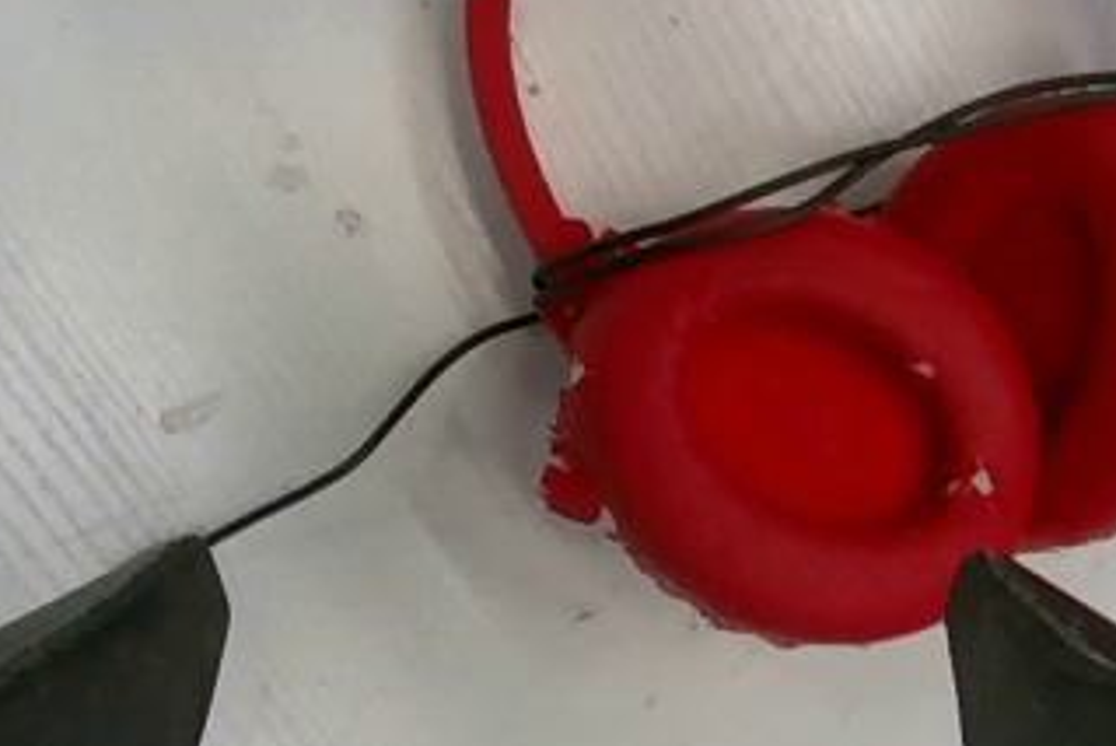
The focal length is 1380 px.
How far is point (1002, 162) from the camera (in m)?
0.263
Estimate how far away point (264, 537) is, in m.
0.290
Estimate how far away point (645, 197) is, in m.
0.301
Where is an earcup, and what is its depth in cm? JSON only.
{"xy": [799, 408], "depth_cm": 26.1}
